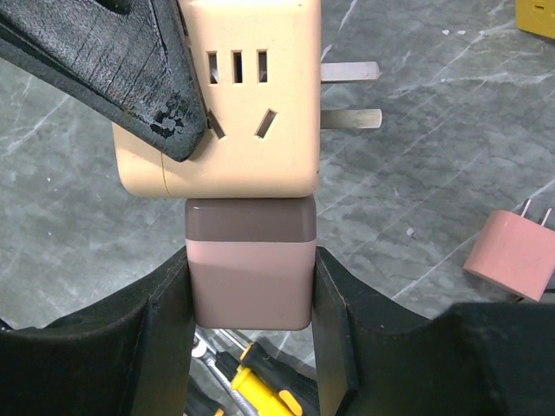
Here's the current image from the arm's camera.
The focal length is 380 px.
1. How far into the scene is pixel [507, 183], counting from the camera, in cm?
25.3 centimetres
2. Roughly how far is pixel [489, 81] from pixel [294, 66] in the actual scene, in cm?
22.3 centimetres
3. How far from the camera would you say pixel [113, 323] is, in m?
0.071 metres
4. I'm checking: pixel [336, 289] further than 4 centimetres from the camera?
yes
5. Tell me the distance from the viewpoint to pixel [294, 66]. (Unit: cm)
9.6 centimetres
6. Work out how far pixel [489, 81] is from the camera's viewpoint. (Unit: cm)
26.0 centimetres
